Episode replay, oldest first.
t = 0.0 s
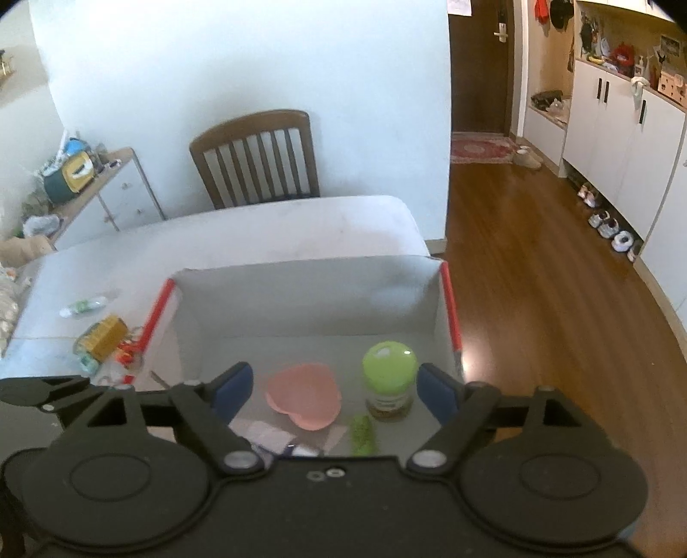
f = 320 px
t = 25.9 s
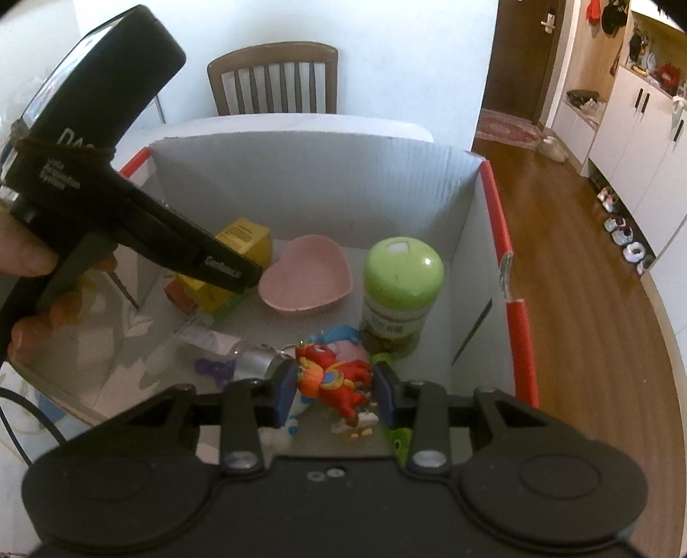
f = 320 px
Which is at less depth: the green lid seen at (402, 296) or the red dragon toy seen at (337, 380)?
The red dragon toy
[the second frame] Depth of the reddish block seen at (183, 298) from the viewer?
0.238 m
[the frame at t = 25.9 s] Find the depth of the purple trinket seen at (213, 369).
0.210 m
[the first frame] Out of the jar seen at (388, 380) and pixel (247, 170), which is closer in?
The jar seen at (388, 380)
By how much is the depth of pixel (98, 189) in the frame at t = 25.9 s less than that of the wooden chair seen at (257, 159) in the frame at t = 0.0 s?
1.056 m
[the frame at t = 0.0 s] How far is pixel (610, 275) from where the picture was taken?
1.248 m
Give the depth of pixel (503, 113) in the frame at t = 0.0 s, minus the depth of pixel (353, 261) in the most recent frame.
1.992 m
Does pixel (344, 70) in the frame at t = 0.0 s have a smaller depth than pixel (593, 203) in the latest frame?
Yep
